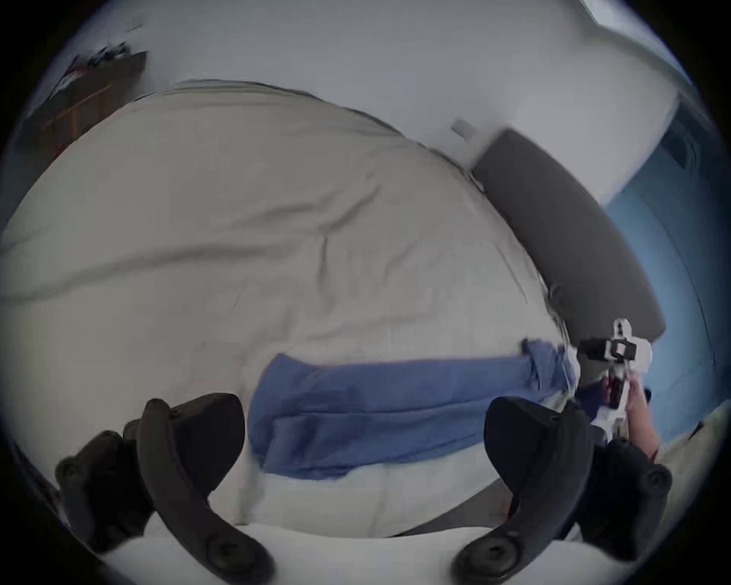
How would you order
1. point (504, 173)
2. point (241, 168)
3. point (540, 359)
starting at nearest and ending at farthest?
point (241, 168) < point (540, 359) < point (504, 173)

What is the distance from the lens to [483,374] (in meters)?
0.313

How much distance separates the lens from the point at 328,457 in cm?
16.2

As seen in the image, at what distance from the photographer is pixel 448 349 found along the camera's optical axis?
0.315 m

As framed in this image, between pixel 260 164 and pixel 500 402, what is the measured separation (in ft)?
1.531

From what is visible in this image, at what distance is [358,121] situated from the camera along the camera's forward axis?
91.8 cm

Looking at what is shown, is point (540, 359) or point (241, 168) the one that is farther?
point (540, 359)

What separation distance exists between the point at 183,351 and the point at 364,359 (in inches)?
7.41

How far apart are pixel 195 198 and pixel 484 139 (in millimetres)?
1656

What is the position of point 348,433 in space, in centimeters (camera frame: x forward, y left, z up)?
(18.4, 1.6, -13.8)

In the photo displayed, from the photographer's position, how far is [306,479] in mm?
145

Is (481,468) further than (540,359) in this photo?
No

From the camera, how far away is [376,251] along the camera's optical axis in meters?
0.356

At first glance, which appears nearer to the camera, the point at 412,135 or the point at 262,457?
the point at 262,457

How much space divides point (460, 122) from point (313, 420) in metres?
1.596

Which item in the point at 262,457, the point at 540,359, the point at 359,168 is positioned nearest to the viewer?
the point at 262,457

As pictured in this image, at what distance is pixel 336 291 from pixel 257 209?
0.169m

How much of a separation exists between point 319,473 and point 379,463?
0.069 m

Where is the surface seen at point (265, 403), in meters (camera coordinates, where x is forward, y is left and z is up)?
(0.171, 0.092, -0.103)

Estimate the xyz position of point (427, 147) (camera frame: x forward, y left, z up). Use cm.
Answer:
(118.5, -40.0, 94.2)

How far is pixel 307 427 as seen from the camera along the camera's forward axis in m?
0.173

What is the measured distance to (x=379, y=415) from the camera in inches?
8.13

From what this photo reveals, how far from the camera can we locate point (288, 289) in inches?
9.30
